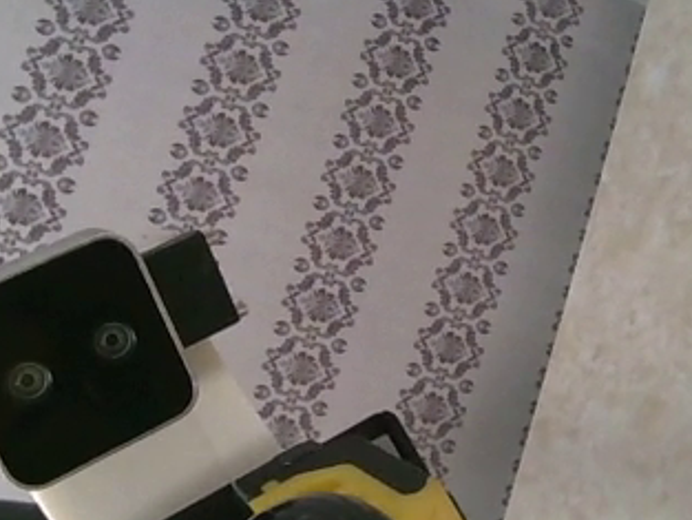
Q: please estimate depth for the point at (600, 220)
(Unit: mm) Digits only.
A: 785
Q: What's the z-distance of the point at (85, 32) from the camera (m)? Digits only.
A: 0.756
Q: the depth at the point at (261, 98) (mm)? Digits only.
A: 796
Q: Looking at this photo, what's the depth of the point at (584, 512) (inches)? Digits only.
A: 25.9
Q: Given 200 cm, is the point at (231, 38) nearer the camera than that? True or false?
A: true
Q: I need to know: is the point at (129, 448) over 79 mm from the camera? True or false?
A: true
